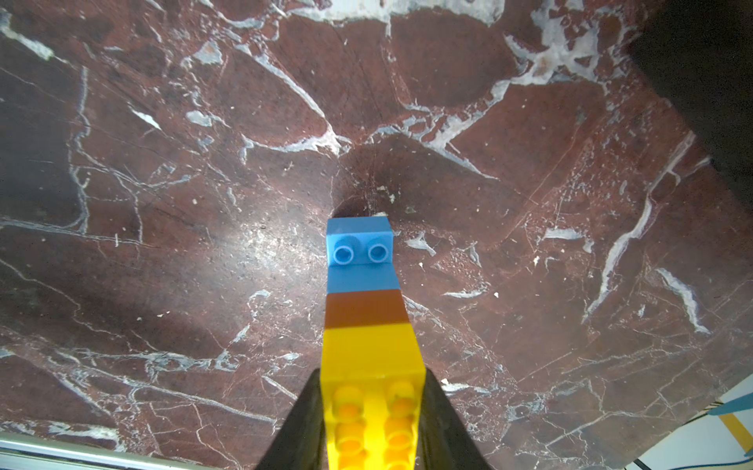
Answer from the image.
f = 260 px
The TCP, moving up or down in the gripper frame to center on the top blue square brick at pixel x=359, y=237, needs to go 0.030 m up.
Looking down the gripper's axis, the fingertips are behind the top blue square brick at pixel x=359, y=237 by 0.046 m.
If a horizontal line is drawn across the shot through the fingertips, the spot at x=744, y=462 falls below it.
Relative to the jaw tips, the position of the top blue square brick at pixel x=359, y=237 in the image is higher.
